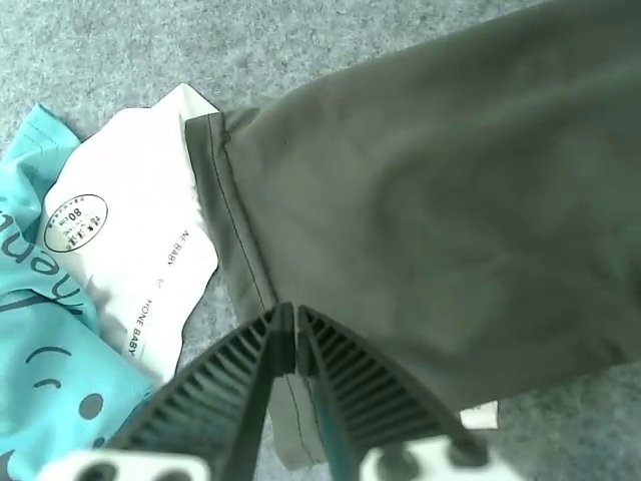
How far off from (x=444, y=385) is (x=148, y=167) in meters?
0.17

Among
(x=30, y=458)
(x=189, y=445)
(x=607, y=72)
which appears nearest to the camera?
(x=189, y=445)

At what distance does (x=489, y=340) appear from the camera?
0.647 feet

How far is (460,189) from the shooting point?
20.4 centimetres

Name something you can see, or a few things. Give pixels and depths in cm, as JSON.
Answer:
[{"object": "olive shirt", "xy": [421, 200], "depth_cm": 20.7}, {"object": "white shirt", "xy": [131, 242], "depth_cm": 21.9}]

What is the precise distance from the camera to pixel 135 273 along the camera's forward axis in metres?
0.22

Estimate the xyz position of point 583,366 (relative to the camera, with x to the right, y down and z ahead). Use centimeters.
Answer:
(11.1, 5.2, 19.0)

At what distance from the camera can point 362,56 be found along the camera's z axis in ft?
0.71

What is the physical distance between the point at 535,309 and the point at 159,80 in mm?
211

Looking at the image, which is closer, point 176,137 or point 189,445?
point 189,445

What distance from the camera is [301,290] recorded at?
0.21 meters

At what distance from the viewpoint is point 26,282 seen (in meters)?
0.19

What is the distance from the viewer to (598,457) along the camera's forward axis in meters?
0.19

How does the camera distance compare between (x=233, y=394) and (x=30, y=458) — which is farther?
(x=30, y=458)

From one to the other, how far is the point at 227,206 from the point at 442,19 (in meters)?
0.13

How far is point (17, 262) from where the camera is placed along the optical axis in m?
0.19

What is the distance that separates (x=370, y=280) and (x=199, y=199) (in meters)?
0.09

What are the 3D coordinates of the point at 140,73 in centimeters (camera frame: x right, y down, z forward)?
(-9.2, -8.7, 23.5)
